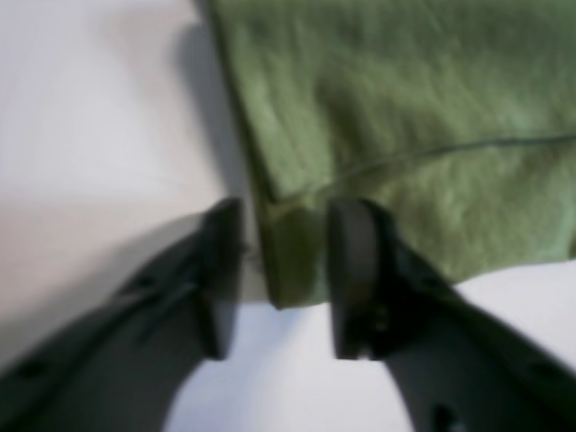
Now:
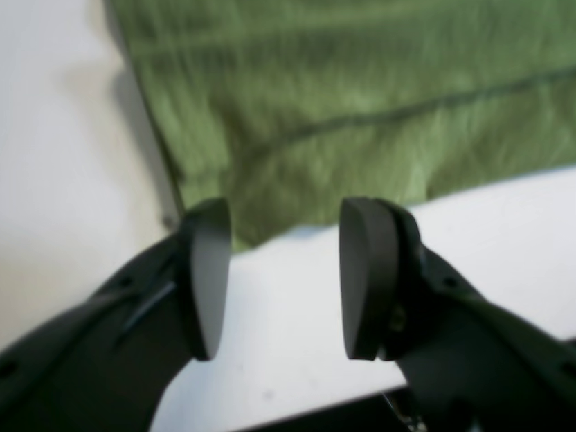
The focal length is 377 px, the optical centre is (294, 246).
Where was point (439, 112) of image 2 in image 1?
out of view
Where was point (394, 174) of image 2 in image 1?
[542, 223]
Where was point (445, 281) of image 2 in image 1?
on the gripper
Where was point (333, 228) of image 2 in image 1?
hidden
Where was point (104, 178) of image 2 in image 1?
[155, 179]
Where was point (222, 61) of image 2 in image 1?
[345, 34]
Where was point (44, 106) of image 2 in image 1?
[79, 65]
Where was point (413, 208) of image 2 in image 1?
[550, 262]
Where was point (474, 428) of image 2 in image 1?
on the gripper
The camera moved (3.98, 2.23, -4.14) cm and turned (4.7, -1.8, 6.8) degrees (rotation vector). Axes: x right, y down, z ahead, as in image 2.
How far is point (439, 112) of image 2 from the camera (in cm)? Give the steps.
Same point in image 1: out of view, so can't triangulate
Depth by eye ≈ 16.2 cm
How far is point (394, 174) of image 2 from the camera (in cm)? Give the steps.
Same point in image 1: (542, 223)
Lens distortion: small
With the camera's turn undone = (542, 223) rotated by (-4.7, 1.8, -6.8) degrees = (555, 223)
Disparity in x = 555 − 394 = 161 px
Pixels from centre = 555 − 294 = 261 px
Depth = (focal length × move right − pixels from centre × move ahead) / disparity = (377 × 3.98 − 261 × (-4.14)) / 161 = (1500.46 − (-1080.54)) / 161 = 2581 / 161 = 16.0 cm
